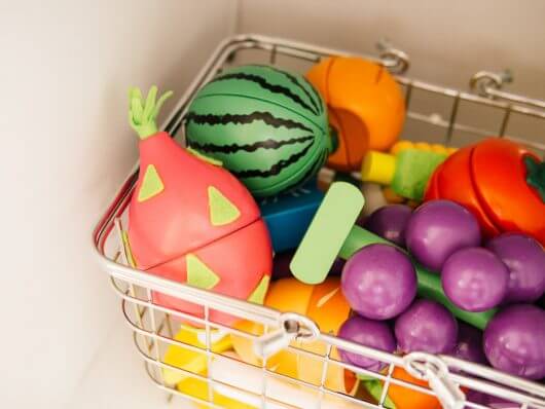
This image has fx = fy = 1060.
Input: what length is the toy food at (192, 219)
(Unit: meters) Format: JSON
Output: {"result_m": 0.093}
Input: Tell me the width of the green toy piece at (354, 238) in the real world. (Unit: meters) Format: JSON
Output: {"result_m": 0.036}
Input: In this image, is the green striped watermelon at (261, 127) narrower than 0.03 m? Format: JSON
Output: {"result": false}
